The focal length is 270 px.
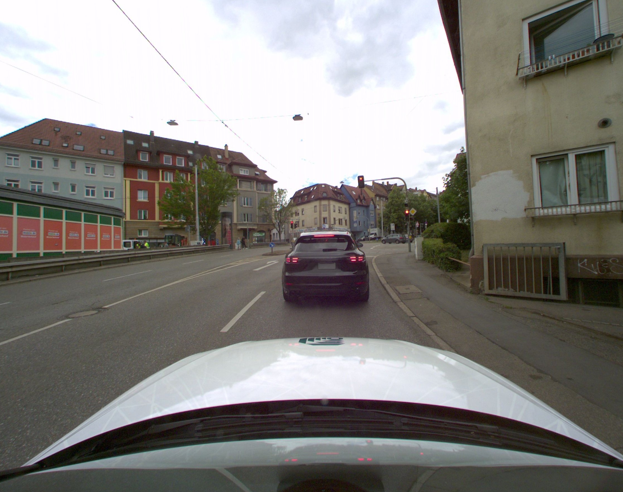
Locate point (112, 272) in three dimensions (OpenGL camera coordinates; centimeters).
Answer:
(-953, -121, -1326)

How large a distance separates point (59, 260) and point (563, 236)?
58.1 ft

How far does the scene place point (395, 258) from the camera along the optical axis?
1426 cm

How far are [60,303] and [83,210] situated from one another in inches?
469

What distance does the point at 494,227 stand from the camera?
19.7ft

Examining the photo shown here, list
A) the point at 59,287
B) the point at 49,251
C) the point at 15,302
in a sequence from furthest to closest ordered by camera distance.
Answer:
1. the point at 49,251
2. the point at 59,287
3. the point at 15,302

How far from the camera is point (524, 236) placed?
5716mm

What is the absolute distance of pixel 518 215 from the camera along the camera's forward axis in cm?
576

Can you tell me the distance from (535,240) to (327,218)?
209ft

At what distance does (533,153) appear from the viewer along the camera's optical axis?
5562 millimetres

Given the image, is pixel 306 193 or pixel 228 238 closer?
pixel 228 238

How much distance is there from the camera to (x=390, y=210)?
64.4 metres

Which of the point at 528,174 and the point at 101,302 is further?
the point at 101,302

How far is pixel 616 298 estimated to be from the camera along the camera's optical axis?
16.4 ft

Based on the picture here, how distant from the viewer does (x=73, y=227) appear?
15.3 metres

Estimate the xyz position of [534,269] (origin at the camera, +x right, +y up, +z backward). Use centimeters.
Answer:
(463, -46, -554)

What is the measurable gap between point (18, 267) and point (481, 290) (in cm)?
1572

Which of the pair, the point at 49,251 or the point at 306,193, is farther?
the point at 306,193

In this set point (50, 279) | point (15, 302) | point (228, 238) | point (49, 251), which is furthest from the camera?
point (228, 238)

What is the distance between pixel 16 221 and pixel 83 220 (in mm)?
3672

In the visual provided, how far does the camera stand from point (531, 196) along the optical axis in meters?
5.63

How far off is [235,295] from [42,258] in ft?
34.4

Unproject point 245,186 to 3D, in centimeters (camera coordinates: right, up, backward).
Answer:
(-1328, 1189, -5459)
